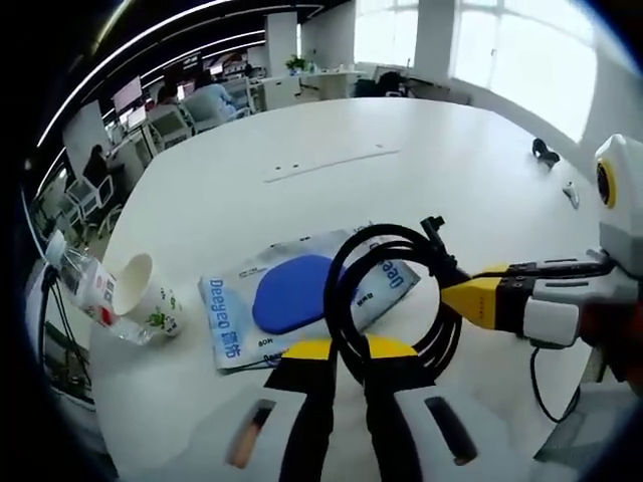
In this image, is the spot at pixel (447, 150) over 0.8 m away from the camera? Yes or no?
No
In this image, is the spot at pixel (242, 271) over 0.1 m away from the camera? Yes or no?
Yes
In this image, is the spot at pixel (272, 87) over 4 m away from the camera? Yes or no?
No
In this image, is the spot at pixel (373, 169) over 0.25 m away from the camera? Yes or no?
Yes
